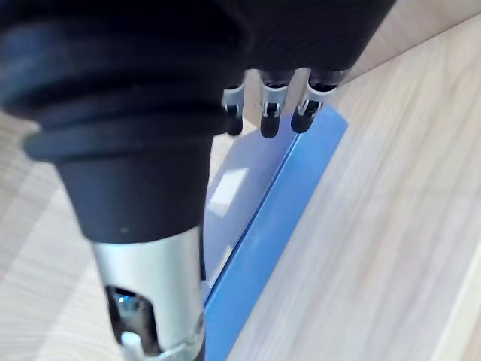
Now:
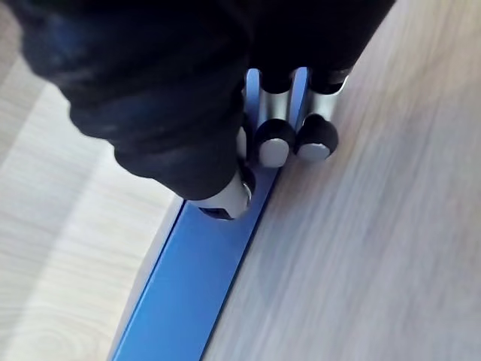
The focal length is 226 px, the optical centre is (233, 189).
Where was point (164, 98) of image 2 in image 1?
on the gripper
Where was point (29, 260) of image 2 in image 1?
[53, 299]
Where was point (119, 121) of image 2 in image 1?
on the gripper
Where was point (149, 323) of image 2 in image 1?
out of view
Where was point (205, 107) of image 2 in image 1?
on the gripper
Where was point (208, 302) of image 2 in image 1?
out of view
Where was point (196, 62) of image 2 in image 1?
on the gripper
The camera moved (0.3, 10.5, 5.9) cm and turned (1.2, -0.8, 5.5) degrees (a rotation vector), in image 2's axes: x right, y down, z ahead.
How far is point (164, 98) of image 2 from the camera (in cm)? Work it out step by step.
In image 1: it moves with the camera, so can't triangulate
Estimated depth ≈ 5.3 cm
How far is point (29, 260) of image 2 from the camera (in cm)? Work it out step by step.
In image 1: (53, 299)
Lens distortion: small
Corrected for the turn = (53, 299) rotated by (-1.2, 0.8, -5.5) degrees = (68, 320)
Parallax in y = 320 - 260 = 60 px
Pixels from centre = 320 - 189 = 131 px
Depth = (focal length · move down - pixels from centre · move ahead) / parallax = (226 · 10.5 - 131 · 5.9) / 60 = (2373 - 772.9) / 60 = 1600.1 / 60 = 26.7 cm
